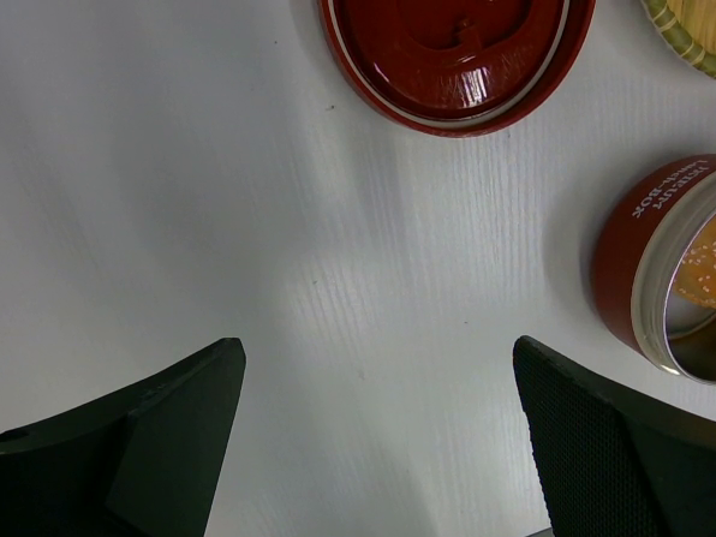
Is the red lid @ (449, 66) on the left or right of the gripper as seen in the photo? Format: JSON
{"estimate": "right"}
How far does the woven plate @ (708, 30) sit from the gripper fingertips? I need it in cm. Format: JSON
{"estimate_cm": 21.6}
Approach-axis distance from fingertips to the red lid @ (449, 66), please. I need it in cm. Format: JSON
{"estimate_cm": 12.2}
